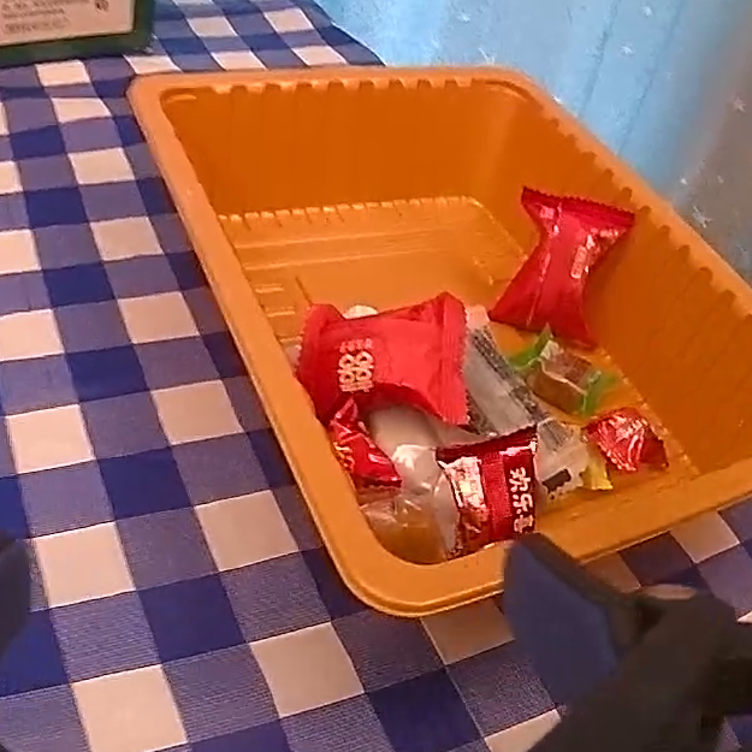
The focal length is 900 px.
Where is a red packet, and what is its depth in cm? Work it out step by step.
Location: (543, 297)
Edges: (545, 329), (580, 199)
Apparent size = √((580 - 545)² + (329 - 199)²) = 135 px
Actual size ≈ 5.9 cm
Depth = focal length · actual size / apparent size = 900 · 5.9 / 135 = 39.3 cm
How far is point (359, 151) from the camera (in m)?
0.429
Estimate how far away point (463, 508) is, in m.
0.273
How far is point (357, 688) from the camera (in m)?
0.254
